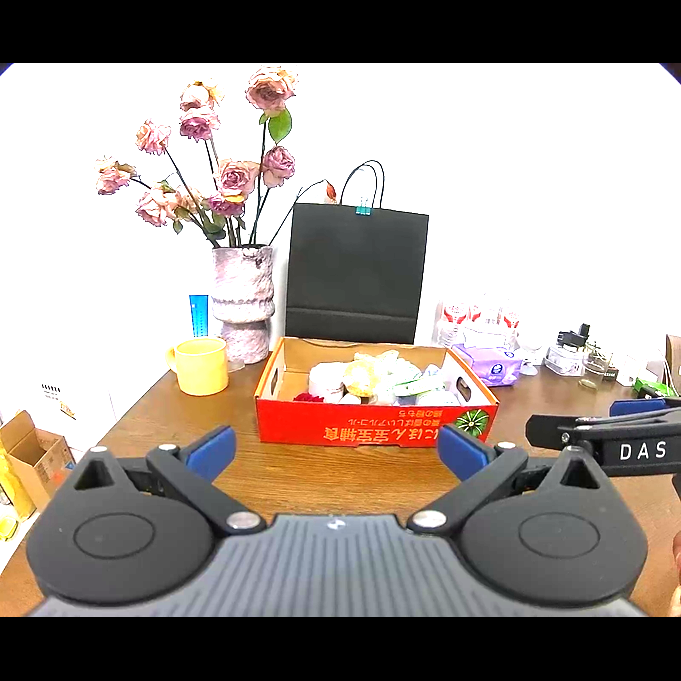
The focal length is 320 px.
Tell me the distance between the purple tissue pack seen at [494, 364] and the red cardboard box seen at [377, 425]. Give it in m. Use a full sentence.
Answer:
The purple tissue pack seen at [494, 364] and the red cardboard box seen at [377, 425] sit about 0.335 m from each other.
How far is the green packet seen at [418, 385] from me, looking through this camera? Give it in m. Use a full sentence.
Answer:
The distance from the camera to the green packet seen at [418, 385] comes out to 0.461 m.
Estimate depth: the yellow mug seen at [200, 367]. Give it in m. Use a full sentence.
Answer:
The z-distance from the camera to the yellow mug seen at [200, 367] is 0.491 m.
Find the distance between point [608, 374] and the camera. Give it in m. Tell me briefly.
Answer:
The z-distance from the camera to point [608, 374] is 0.671 m.
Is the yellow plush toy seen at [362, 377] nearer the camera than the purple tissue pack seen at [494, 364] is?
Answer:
yes
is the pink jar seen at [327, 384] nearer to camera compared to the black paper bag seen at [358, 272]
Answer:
yes
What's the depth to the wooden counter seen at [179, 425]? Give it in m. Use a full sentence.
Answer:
Relative to the camera, the wooden counter seen at [179, 425] sits at a depth of 0.421 m.
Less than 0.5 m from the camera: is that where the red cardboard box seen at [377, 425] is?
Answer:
yes
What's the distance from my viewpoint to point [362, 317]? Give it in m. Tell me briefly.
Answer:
The scene depth at point [362, 317] is 0.601 m.
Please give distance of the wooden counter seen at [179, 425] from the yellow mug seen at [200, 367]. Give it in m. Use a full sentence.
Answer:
The segment joining the wooden counter seen at [179, 425] and the yellow mug seen at [200, 367] has a length of 0.110 m.
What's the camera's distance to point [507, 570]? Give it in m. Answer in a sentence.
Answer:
The distance from the camera to point [507, 570] comes out to 0.039 m.
